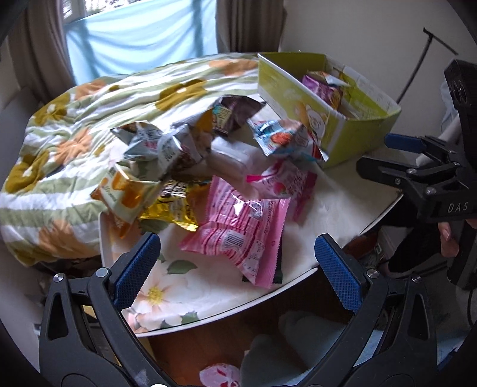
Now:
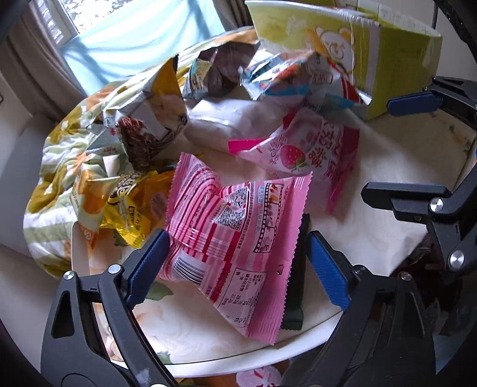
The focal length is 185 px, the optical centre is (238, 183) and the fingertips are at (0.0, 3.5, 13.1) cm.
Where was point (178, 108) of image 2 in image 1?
[207, 142]
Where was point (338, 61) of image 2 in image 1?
[314, 129]
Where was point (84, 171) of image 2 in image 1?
[120, 171]
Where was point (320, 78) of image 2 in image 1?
[300, 142]
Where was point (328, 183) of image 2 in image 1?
[295, 204]
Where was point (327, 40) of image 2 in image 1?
[311, 115]
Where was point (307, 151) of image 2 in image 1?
[287, 186]
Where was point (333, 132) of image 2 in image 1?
[302, 177]
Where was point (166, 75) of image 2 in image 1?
[207, 118]
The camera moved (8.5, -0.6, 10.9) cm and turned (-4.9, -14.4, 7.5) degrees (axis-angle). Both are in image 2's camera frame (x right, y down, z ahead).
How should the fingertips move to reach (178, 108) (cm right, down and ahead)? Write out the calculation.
Match in image 1: (207, 142)
Lens distortion: too large to triangulate
Depth ~ 19.2 cm
Right of the camera ~ -7.0 cm
Down from the camera ~ -8.7 cm
From the fingertips = (right, down, depth) - fingertips = (-7.0, -8.7, 19.2) - (0.0, 3.5, 13.1) = (-7.0, -12.2, 6.1) cm
Is that point where the fingertips would close? no
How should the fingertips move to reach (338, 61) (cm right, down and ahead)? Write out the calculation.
Match in image 1: (314, 129)
Lens distortion: too large to triangulate
Depth ~ 15.5 cm
Right of the camera ~ 11.7 cm
Down from the camera ~ -14.3 cm
From the fingertips = (right, down, depth) - fingertips = (11.7, -14.3, 15.5) - (0.0, 3.5, 13.1) = (11.7, -17.8, 2.4) cm
Is that point where the fingertips would close? no
